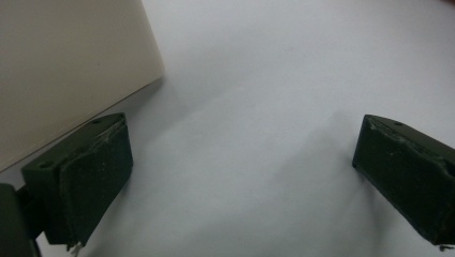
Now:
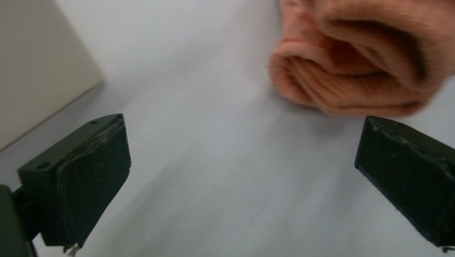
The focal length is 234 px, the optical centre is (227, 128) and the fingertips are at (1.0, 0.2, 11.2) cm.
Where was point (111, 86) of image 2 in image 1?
[173, 83]
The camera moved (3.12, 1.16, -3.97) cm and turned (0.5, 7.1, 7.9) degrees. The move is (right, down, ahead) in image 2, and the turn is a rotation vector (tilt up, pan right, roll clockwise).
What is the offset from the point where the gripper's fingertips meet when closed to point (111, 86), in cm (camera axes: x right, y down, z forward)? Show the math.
In image 1: (173, 83)
Lens distortion: small
Without the rotation = (173, 83) rotated by (-0.5, -7.1, -7.9) degrees = (136, 94)
Shift in x = 136 - 111 = 25 px
Pixels from centre = 136 - 227 = -91 px
Depth = (focal length * move right - pixels from centre * move ahead) / shift = (234 * 3.12 - (-91) * (-3.97)) / 25 = (730.08 - 361.27) / 25 = 368.81 / 25 = 14.8 cm
Right of the camera = (x - centre x) * depth / focal length = (111 - 227) * 14.8 / 234 = -7.3 cm
Down from the camera = (y - centre y) * depth / focal length = (86 - 128) * 14.8 / 234 = -2.7 cm
From the fingertips = (right, down, depth) - fingertips = (-7.3, -2.7, 14.8) - (1.0, 0.2, 11.2) = (-8.3, -2.9, 3.6) cm
Between the fingers? no
